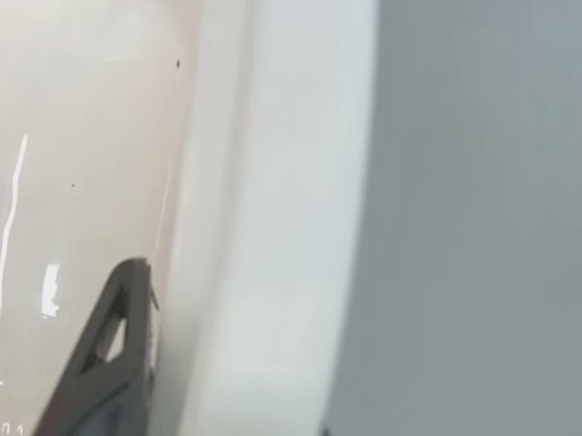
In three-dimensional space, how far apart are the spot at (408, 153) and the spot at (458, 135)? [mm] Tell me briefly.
My estimate is 15 millimeters.
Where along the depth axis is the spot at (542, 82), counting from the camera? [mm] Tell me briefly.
The depth is 203 millimeters.
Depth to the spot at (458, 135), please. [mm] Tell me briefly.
Around 203 millimeters.
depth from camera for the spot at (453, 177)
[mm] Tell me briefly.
The spot at (453, 177) sits about 204 millimeters away.
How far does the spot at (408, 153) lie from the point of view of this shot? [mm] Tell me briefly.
It's 204 millimeters away.
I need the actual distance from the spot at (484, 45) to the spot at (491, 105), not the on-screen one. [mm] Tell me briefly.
approx 18 millimeters
